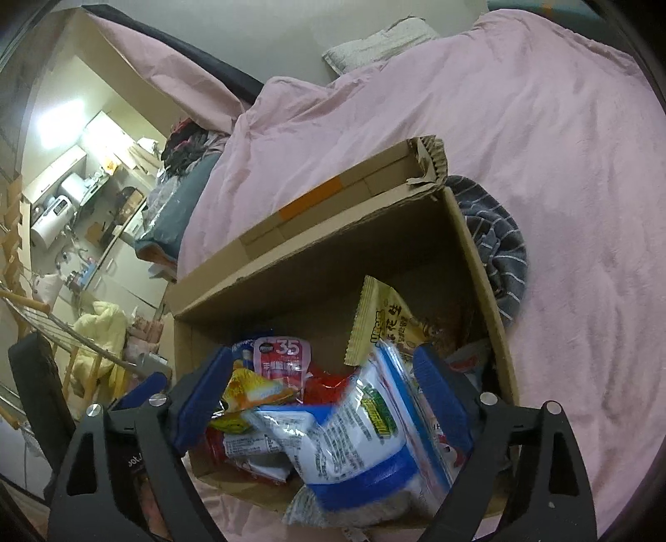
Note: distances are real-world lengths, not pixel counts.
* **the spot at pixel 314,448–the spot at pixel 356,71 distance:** 112.0 cm.
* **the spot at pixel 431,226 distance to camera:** 15.5 cm.
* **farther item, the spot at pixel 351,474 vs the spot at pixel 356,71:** The spot at pixel 356,71.
